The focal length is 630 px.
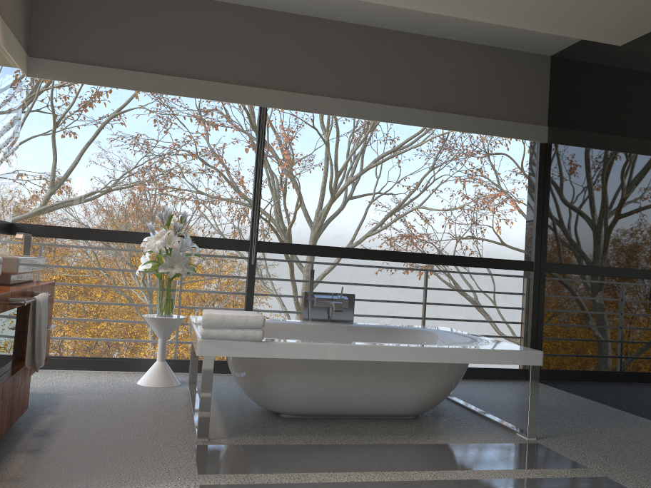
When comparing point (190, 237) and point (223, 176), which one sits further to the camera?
point (223, 176)

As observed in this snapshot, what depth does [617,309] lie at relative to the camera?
476 centimetres

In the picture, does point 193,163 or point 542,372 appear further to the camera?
point 193,163

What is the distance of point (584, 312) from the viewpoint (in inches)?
202

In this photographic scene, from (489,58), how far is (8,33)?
389 centimetres

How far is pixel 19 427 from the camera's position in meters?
3.21

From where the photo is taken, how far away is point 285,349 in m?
3.28

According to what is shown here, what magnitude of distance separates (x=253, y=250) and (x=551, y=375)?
9.16 ft

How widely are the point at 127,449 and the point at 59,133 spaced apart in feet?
16.3

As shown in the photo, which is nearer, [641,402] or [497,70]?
[641,402]

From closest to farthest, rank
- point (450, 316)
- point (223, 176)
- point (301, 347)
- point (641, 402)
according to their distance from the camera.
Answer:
point (301, 347)
point (641, 402)
point (450, 316)
point (223, 176)

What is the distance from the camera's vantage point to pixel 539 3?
4266 mm

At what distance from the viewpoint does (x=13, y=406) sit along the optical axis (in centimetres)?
303

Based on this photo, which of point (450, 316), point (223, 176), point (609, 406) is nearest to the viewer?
point (609, 406)

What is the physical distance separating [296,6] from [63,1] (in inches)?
70.6

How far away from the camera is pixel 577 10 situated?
4.33m

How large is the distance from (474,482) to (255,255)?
2.82 metres

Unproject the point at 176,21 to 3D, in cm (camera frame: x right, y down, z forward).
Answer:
(-119, -178, 503)

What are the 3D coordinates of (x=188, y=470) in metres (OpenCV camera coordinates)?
(-0.58, 0.97, 2.72)

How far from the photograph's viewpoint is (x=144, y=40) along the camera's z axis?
4963 millimetres

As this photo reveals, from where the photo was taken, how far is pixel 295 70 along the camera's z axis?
5.25m

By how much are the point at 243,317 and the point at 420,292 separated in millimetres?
4289

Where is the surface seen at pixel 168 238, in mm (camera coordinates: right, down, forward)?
(-1105, -38, 4474)
